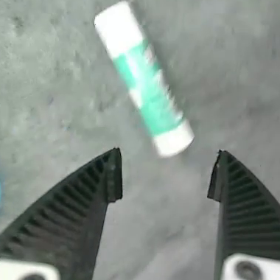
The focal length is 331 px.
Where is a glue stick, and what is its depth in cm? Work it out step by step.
Location: (144, 78)
Opposite edges: (108, 7), (180, 151)
Span in pixels = √((180 - 108)² + (151 - 7)²) = 161 px
Actual span ≈ 8.7 cm
Depth = focal length × actual span / span in pixels = 331 × 8.7 / 161 = 17.9 cm
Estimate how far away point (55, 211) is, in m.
0.095
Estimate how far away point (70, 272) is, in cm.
7.6
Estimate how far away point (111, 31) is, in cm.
17.4
